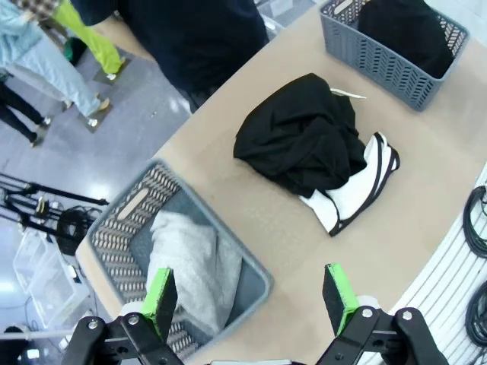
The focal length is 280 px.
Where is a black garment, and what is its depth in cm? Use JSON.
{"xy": [298, 138], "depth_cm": 47.0}
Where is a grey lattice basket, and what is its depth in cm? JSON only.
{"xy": [401, 77], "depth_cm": 45.8}
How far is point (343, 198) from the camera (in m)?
0.468
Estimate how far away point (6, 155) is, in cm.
243.9
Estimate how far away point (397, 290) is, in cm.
41.5
